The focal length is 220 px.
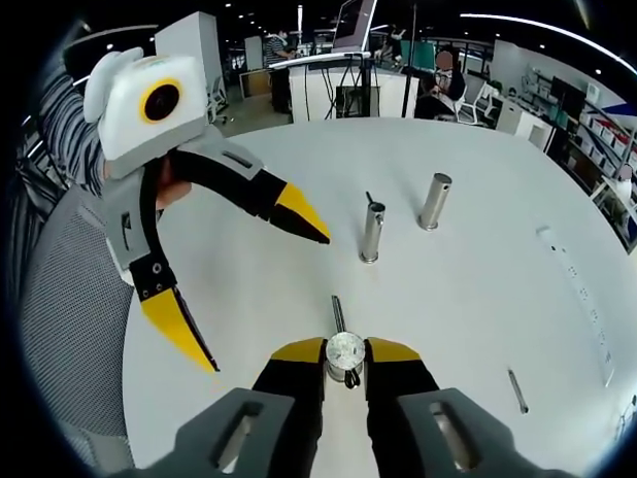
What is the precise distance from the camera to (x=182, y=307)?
0.089 m

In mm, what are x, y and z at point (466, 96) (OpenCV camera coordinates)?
(1571, -1587, 1586)

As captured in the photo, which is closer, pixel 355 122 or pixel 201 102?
pixel 201 102

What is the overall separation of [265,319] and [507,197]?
40.0 cm

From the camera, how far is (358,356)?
0.094 meters

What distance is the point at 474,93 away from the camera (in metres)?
1.493

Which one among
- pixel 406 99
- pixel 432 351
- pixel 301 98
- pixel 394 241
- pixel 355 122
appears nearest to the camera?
pixel 432 351

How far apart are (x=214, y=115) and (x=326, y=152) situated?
8.954ft

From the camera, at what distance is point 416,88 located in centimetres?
149.8

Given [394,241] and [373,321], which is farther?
[394,241]

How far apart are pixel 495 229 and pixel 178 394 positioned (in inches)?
15.49

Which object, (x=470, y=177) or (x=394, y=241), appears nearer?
(x=394, y=241)

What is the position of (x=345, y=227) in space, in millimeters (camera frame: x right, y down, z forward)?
(29, -13, 234)

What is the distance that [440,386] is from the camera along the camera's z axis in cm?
11.8

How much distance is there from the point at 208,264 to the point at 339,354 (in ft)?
0.577

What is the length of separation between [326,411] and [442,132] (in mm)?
592

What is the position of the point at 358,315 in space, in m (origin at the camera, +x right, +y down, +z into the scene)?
(0.032, 0.062, 0.167)

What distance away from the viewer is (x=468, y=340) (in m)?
0.138

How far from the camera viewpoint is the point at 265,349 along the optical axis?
15.3 centimetres

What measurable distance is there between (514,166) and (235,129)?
10.686ft

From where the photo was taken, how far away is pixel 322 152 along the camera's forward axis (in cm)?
35.4

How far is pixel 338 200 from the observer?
0.265m

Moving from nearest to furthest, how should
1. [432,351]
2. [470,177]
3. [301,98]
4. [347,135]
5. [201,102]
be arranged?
[201,102] < [432,351] < [470,177] < [347,135] < [301,98]
